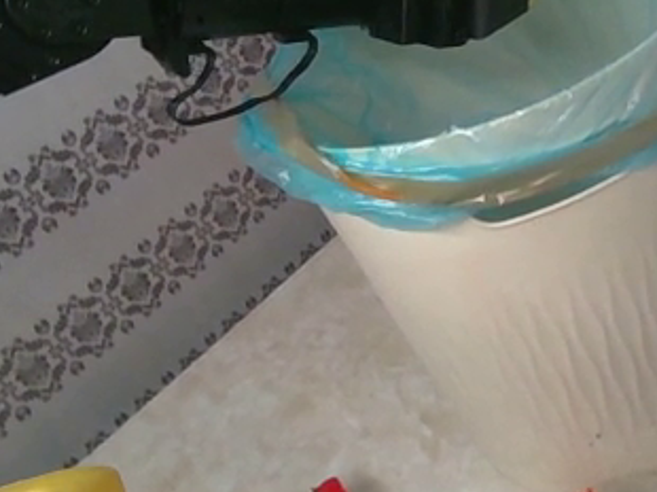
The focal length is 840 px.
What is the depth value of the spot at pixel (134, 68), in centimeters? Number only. 83.2
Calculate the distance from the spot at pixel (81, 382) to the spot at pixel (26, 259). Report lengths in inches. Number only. 5.4
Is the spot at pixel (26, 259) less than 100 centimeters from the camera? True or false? true
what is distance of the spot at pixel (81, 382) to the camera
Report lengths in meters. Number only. 0.870
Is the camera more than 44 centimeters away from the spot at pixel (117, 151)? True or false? true
